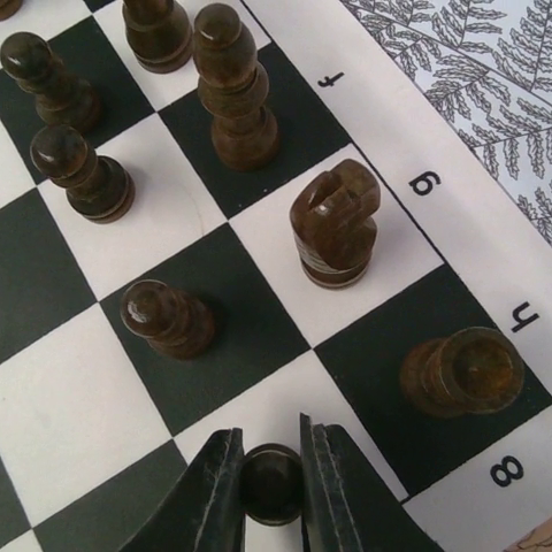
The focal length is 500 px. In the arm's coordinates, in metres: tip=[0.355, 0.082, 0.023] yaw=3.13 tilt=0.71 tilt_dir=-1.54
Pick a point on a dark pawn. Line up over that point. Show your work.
Dark pawn: at (273, 483)
Spot straight below the gripper: (281, 455)
Gap right in the image ≈ -0.002 m
Gap up in the image ≈ -0.005 m
Image right, in the arm's axes = (cos(yaw), sin(yaw)) = (cos(3.13), sin(3.13)) = (-1.000, 0.012)
Image up, in the arm's axes = (-sin(yaw), cos(yaw)) = (-0.012, -1.000)
Move = gap right * image right + gap up * image up = -0.002 * (-1.000, 0.012) + (-0.005) * (-0.012, -1.000) = (0.002, 0.005) m
Target = tip + move = (0.355, 0.082) + (0.002, 0.005) = (0.357, 0.087) m
Distance to move = sqrt(0.002^2 + 0.005^2) = 0.005 m
Lined up to begin with (within 0.02 m)? 0.005 < 0.02, so yes
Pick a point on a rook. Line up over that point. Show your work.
Rook: at (459, 370)
Spot straight below the gripper: (281, 455)
Gap right in the image ≈ 0.030 m
Gap up in the image ≈ 0.014 m
Image right, in the arm's axes = (cos(yaw), sin(yaw)) = (cos(3.13), sin(3.13)) = (-1.000, 0.012)
Image up, in the arm's axes = (-sin(yaw), cos(yaw)) = (-0.012, -1.000)
Move = gap right * image right + gap up * image up = 0.030 * (-1.000, 0.012) + 0.014 * (-0.012, -1.000) = (-0.030, -0.014) m
Target = tip + move = (0.355, 0.082) + (-0.030, -0.014) = (0.325, 0.068) m
Distance to move = sqrt((-0.030)^2 + (-0.014)^2) = 0.033 m
Lined up to begin with (within 0.02 m)? 0.033 >= 0.02, so no
